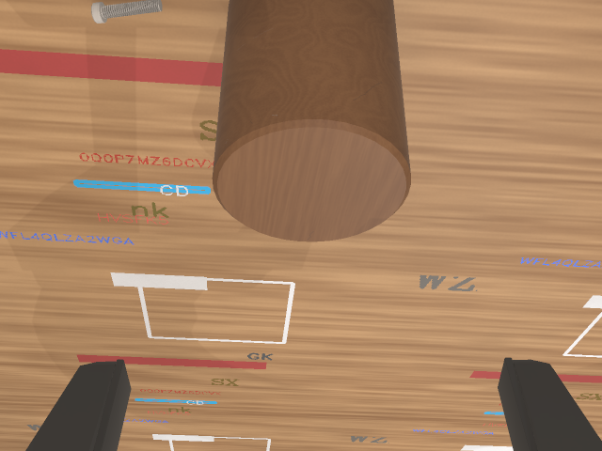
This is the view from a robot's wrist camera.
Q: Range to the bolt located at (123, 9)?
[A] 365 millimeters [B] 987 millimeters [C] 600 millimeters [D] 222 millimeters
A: [D]
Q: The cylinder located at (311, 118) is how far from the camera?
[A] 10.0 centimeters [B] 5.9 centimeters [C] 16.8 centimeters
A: [C]
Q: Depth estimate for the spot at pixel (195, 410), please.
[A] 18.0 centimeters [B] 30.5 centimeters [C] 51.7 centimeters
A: [C]
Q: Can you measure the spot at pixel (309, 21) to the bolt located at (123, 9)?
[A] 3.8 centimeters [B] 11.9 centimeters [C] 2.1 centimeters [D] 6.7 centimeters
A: [D]
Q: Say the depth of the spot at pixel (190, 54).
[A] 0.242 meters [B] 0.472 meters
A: [A]
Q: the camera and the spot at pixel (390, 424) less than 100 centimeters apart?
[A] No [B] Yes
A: [B]
